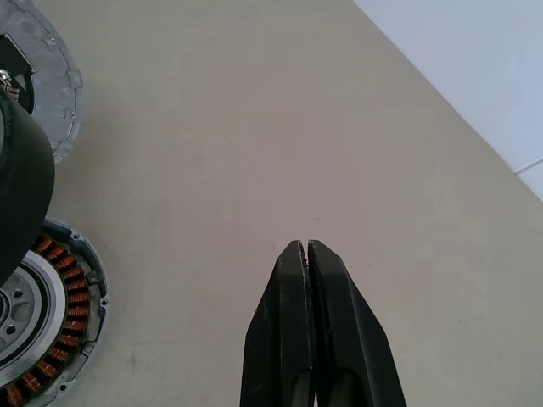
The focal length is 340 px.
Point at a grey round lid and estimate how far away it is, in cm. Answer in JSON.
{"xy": [56, 84], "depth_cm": 15.4}
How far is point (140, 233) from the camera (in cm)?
20.0
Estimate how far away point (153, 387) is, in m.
0.161
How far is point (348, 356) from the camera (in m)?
0.061
